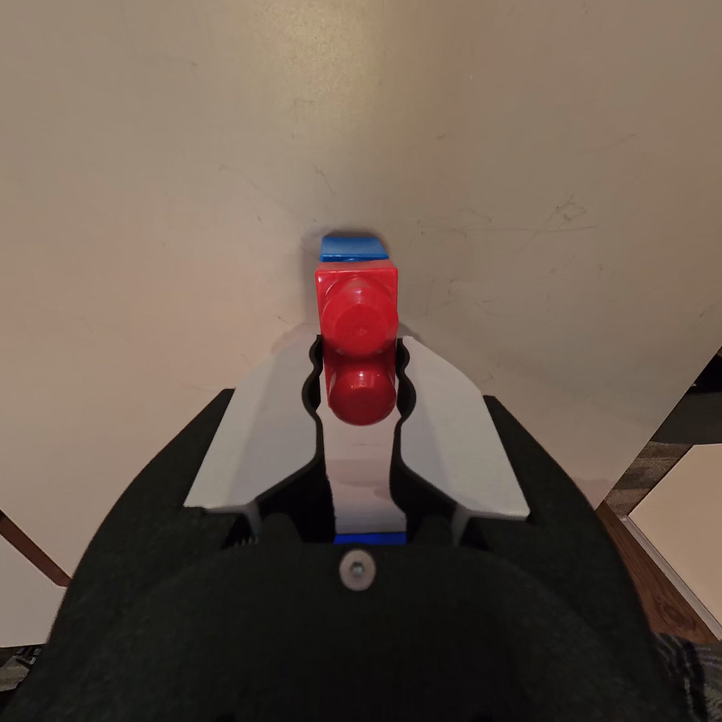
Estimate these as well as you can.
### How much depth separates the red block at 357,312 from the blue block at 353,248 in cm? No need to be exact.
4 centimetres

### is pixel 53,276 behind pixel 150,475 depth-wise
yes

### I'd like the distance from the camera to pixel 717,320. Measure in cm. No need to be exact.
22 centimetres

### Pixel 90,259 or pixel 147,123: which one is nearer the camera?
pixel 147,123

